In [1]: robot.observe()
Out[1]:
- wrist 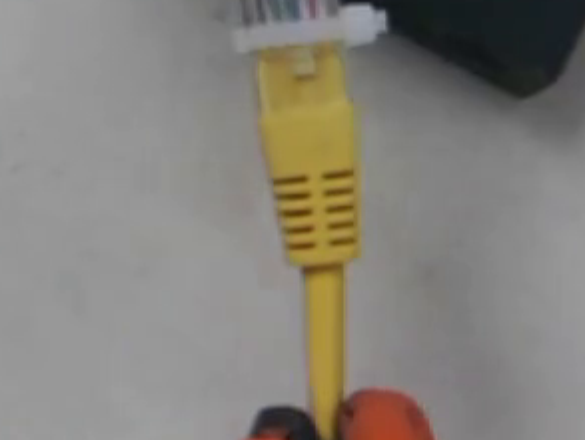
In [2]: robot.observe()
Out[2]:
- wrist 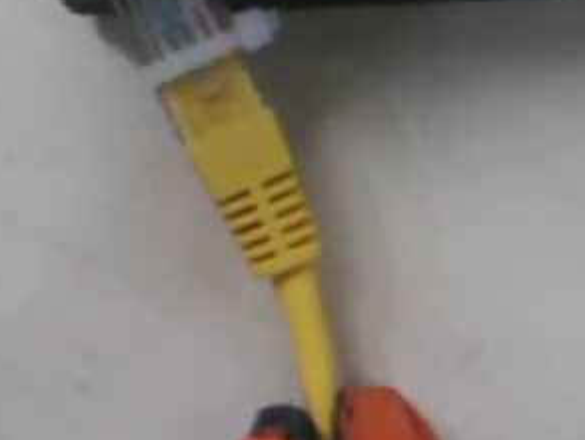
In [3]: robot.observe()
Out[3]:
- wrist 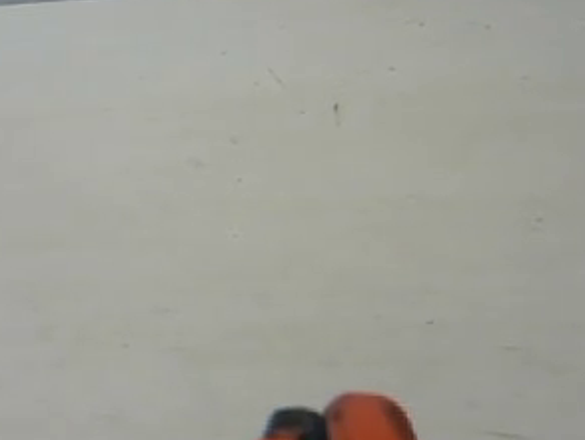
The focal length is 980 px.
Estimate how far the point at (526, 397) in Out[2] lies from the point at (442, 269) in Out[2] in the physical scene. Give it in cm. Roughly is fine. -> around 2 cm
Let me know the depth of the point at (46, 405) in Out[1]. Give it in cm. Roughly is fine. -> around 18 cm
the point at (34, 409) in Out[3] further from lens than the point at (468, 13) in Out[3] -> no
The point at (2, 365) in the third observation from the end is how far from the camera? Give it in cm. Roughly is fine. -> around 18 cm
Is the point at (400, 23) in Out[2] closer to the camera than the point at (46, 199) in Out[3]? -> yes
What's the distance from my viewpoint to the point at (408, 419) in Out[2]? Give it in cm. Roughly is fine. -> around 12 cm
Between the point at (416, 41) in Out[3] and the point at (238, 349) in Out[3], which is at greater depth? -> the point at (416, 41) in Out[3]
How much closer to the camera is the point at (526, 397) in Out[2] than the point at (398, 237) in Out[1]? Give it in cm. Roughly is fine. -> 5 cm
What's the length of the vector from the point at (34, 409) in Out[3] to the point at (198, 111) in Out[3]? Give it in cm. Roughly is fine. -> around 23 cm
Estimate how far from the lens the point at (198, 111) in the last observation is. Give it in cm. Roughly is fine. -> around 55 cm
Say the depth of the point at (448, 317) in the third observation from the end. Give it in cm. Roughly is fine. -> around 18 cm
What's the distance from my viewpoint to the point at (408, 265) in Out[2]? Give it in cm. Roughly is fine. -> around 13 cm
